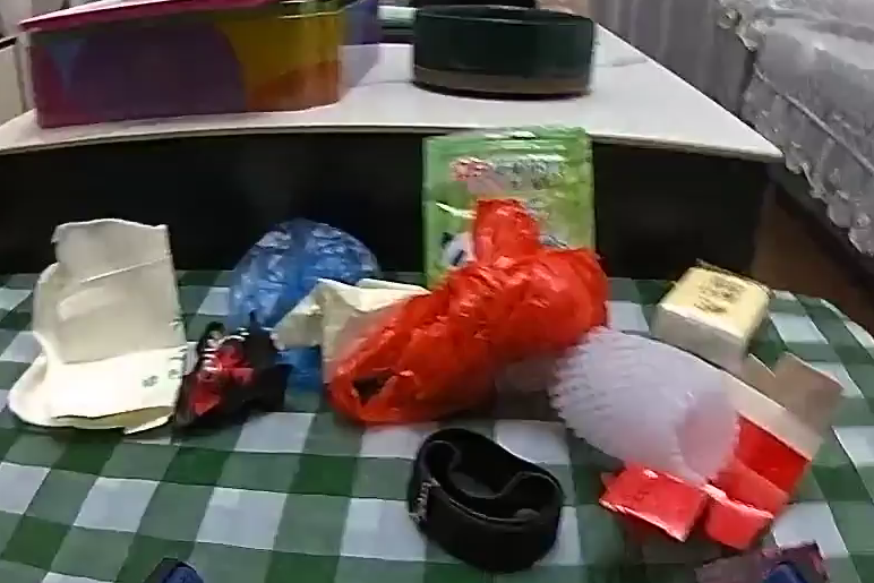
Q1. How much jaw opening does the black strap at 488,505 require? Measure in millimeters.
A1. 61 mm

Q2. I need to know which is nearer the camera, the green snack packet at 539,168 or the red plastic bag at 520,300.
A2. The red plastic bag

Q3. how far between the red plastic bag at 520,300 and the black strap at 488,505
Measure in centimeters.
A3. 9.2 cm

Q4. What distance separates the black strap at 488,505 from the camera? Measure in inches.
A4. 10.2 in

